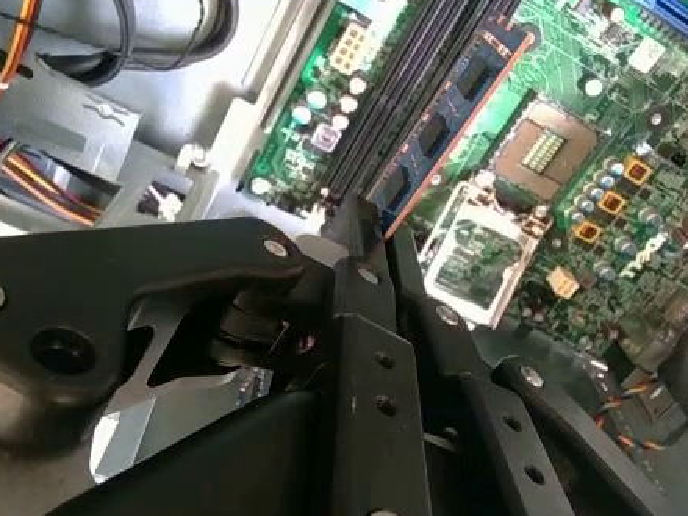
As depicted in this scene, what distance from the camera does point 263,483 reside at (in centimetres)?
7.1

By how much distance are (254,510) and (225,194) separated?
0.850ft

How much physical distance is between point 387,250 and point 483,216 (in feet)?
0.56

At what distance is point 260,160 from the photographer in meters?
0.29

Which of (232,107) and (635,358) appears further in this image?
(635,358)

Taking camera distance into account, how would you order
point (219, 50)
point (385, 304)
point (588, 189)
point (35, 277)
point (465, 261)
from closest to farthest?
point (35, 277)
point (385, 304)
point (219, 50)
point (588, 189)
point (465, 261)

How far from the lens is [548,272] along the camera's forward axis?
0.33m

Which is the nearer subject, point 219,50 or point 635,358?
point 219,50

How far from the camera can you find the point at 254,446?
0.07 metres

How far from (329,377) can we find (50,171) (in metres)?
0.25

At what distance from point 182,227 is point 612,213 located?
26.4cm

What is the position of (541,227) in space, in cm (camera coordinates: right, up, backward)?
(9.9, 1.5, -31.1)

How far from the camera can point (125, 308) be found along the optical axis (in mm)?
78

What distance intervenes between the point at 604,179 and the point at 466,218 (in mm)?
68

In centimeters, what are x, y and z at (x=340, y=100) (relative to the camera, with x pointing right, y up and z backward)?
(-0.2, 6.9, -27.2)

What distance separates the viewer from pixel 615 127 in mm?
290

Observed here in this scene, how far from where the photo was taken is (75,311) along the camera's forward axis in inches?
2.89

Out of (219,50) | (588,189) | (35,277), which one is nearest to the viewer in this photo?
(35,277)

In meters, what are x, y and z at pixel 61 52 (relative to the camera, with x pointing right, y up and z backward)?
(-0.126, 0.092, -0.274)

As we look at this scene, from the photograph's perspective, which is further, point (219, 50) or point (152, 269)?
point (219, 50)

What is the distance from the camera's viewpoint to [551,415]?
10.6 centimetres

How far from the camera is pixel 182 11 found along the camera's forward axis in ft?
0.90

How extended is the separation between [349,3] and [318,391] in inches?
7.69
